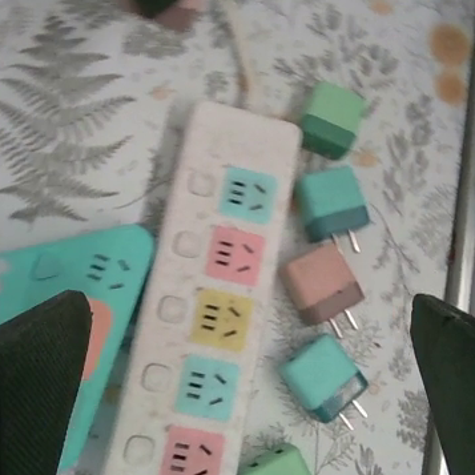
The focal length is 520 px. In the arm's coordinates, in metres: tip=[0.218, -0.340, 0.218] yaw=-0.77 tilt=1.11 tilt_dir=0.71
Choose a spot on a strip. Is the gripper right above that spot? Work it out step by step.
Strip: at (210, 358)
Where the gripper would land: (201, 334)
Gap right in the picture ≈ 0.005 m
Gap up in the picture ≈ -0.014 m
Picture right, in the arm's axes = (cos(yaw), sin(yaw)) = (cos(-0.77), sin(-0.77)) = (0.718, -0.696)
Picture up, in the arm's axes = (-sin(yaw), cos(yaw)) = (0.696, 0.718)
Move = gap right · picture right + gap up · picture up = 0.005 · (0.718, -0.696) + (-0.014) · (0.696, 0.718) = (-0.006, -0.014) m
New position = tip + move = (0.218, -0.340) + (-0.006, -0.014) = (0.212, -0.354) m
Length of the move = √((-0.006)² + (-0.014)²) = 0.015 m
Lined up (within 0.02 m)? 0.015 < 0.02, so yes
